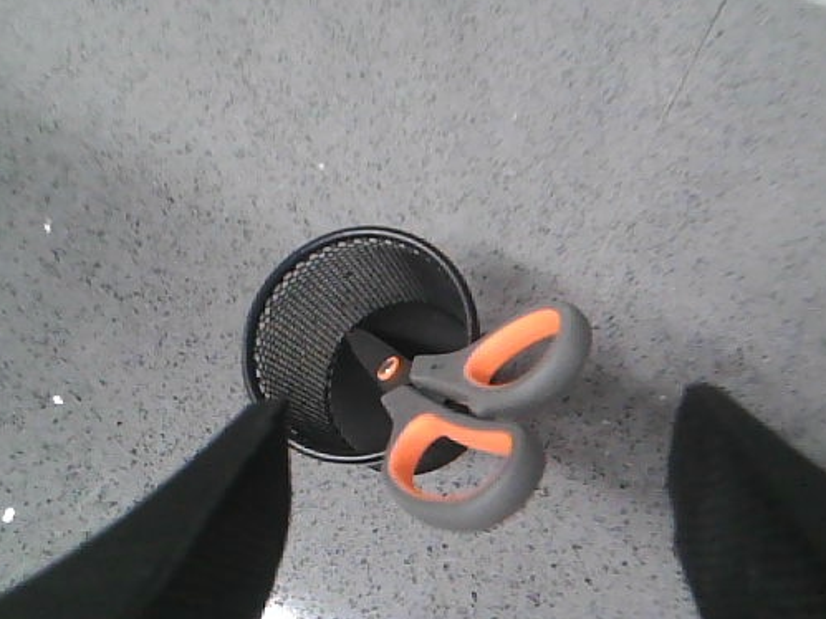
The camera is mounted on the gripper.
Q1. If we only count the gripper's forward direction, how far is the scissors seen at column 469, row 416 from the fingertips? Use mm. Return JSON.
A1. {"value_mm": 117}

